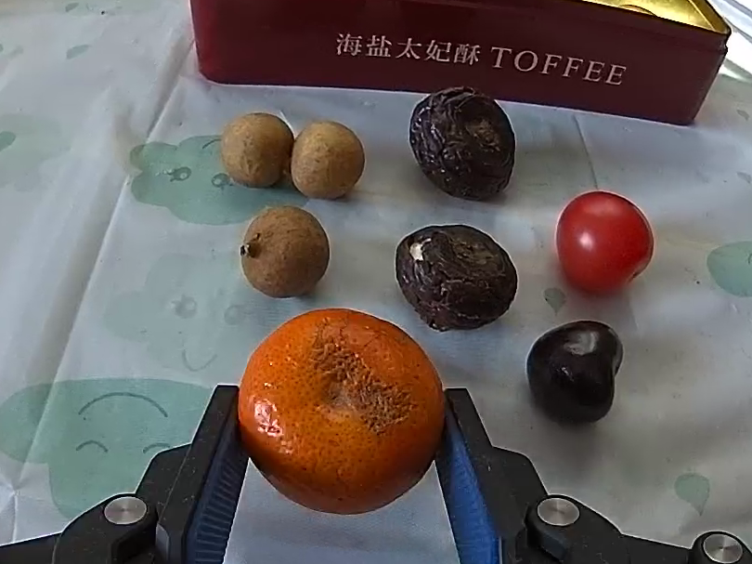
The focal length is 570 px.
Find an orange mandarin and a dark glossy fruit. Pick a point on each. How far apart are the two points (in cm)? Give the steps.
Orange mandarin: pixel (340, 408), depth ~ 9.9 cm
Dark glossy fruit: pixel (574, 370), depth ~ 13.1 cm
Difference in the image plane ~ 5.8 cm
Depth difference = 13.1 - 9.9 = 3.2 cm
Distance = sqrt(difference in the image plane**2 + depth difference**2) = sqrt(5.8**2 + 3.2**2) = 6.6 cm
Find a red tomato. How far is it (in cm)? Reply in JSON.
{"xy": [603, 242], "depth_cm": 15.4}
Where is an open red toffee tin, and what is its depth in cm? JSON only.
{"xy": [457, 61], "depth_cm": 21.5}
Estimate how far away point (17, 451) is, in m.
0.127
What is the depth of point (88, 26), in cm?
25.4
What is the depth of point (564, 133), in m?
0.217
